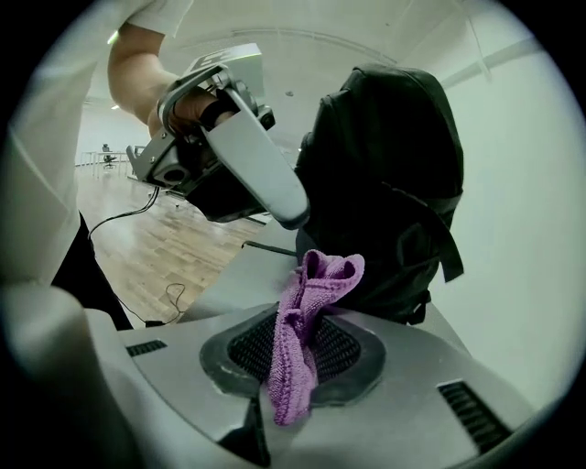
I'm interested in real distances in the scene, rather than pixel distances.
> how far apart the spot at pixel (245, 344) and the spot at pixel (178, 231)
208.0 cm
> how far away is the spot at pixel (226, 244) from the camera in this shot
167.1 cm
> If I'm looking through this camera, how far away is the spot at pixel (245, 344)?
6.4 cm
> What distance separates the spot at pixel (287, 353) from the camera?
8.0 cm
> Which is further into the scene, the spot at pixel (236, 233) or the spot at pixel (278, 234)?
the spot at pixel (236, 233)
